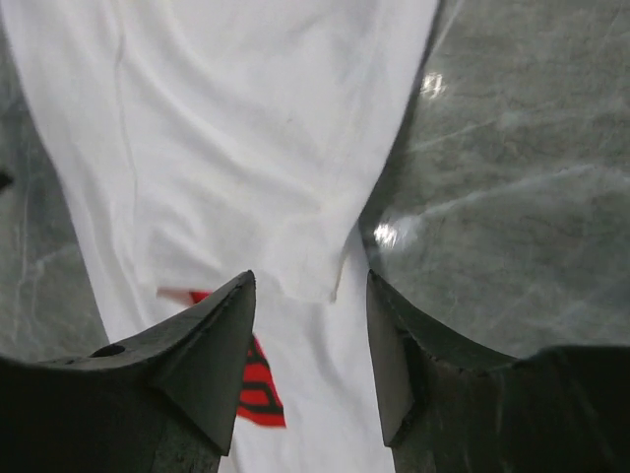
### What is the distance between the camera and the white fabric at (218, 133)? Roughly is fine. Don't use digits.
Two hundred twenty-seven millimetres

### Looking at the image, does the white fabric at (218, 133) sit to the right of the end effector?
No

